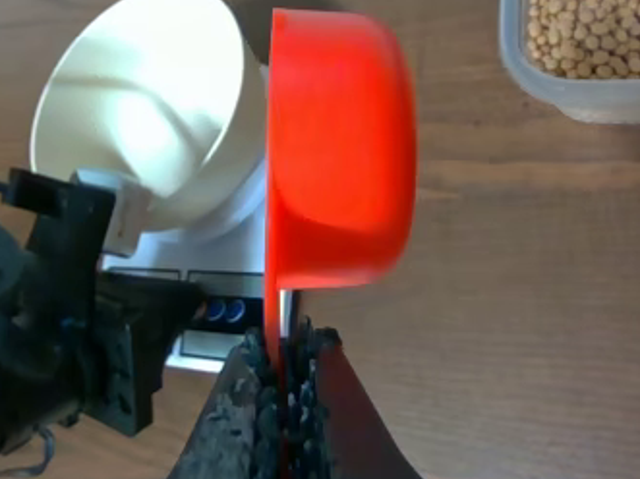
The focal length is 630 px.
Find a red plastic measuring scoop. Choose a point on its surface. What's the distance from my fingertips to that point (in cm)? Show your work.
Where the fingertips would meet: at (265, 394), depth ≈ 9.5 cm
Red plastic measuring scoop: at (343, 159), depth ≈ 9.2 cm
Forward = object depth - fingertip depth = 9.2 - 9.5 = -0.3 cm
Right of the fingertips ≈ 1.1 cm
Down from the fingertips ≈ -3.6 cm
Straight-line distance = sqrt(forward^2 + right^2 + down^2) = sqrt((-0.3)^2 + 1.1^2 + (-3.6)^2) = 3.8 cm
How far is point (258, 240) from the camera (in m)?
0.403
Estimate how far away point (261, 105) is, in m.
0.379
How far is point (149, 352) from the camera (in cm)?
31.4
